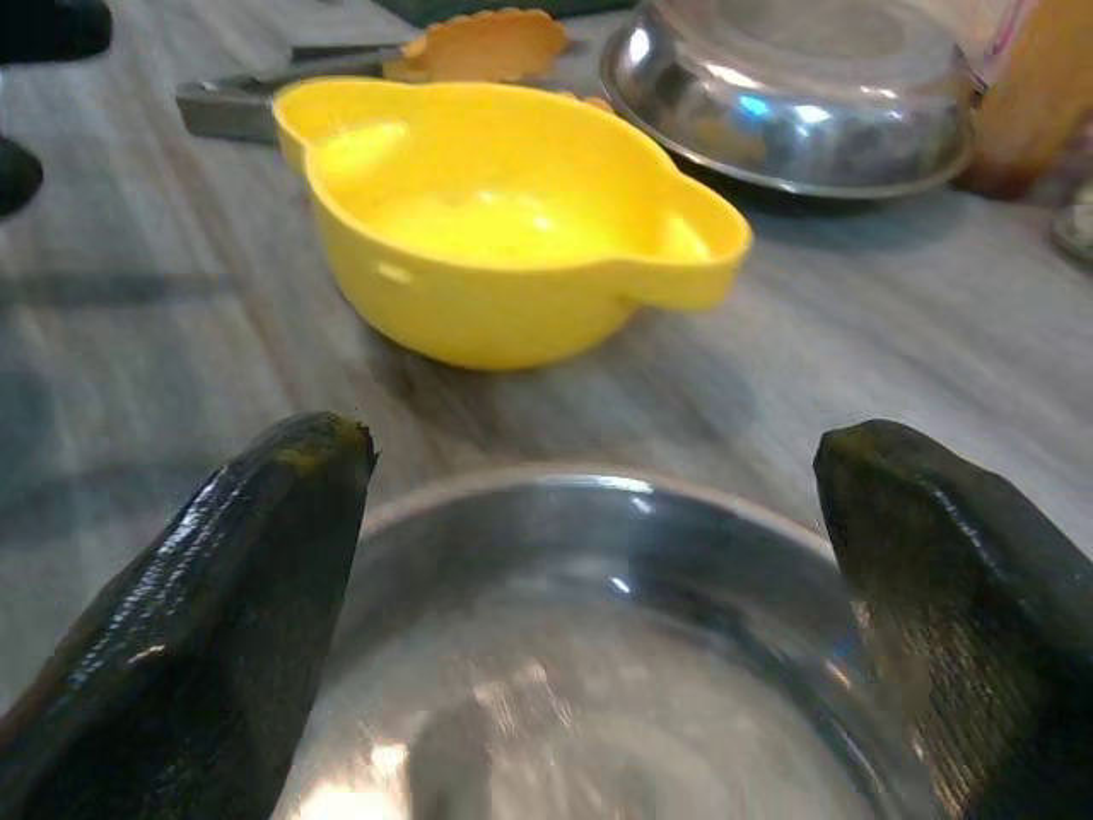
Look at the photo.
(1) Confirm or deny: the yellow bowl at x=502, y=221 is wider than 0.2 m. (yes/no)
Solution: No.
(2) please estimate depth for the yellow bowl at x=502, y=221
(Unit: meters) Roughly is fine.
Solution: 0.25 m.
